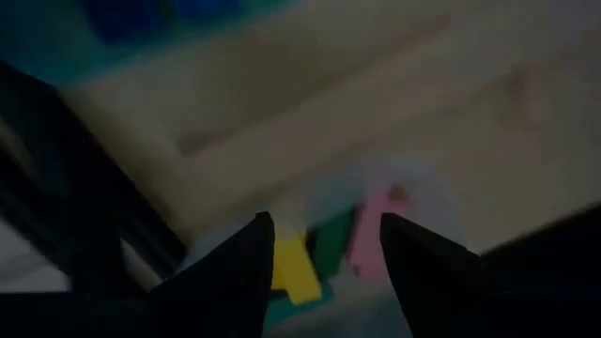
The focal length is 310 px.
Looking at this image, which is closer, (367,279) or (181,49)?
(181,49)

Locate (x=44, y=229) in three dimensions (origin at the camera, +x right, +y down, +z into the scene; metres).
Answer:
(-0.177, 0.040, 0.207)

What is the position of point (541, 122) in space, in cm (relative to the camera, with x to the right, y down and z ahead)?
(17.8, -3.7, 22.4)

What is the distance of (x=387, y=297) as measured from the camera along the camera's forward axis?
0.28 m

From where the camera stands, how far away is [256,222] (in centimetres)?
9.0

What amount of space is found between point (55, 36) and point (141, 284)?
7.51 inches

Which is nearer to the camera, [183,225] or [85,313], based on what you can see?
[85,313]

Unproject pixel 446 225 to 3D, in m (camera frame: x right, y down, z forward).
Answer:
(0.122, 0.046, 0.257)

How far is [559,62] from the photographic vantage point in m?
0.21

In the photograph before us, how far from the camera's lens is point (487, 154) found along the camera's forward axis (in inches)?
9.11

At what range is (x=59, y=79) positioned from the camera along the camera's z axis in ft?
0.41

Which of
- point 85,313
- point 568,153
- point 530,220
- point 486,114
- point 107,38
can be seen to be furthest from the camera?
point 530,220

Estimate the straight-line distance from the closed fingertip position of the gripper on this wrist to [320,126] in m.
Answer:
0.11

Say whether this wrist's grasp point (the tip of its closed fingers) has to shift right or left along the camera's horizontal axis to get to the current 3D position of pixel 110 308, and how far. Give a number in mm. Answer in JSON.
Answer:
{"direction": "left", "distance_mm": 32}

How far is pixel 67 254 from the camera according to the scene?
161 millimetres

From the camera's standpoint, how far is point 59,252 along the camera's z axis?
165 millimetres

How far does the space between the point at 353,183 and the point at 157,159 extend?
14.1 centimetres

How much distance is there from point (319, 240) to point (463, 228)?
130mm

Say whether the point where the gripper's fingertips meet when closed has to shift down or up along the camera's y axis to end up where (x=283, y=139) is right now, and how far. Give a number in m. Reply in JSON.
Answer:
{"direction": "up", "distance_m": 0.041}

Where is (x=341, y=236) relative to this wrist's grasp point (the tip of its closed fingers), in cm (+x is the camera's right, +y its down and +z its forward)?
(1.9, 2.9, 11.9)

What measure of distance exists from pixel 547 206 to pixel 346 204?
181 mm

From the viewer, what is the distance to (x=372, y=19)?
0.18 meters

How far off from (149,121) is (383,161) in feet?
0.54

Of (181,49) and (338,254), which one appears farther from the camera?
(338,254)

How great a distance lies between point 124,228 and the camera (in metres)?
0.20

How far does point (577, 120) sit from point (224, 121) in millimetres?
259

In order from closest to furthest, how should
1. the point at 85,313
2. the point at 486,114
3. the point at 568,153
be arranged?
1. the point at 85,313
2. the point at 486,114
3. the point at 568,153
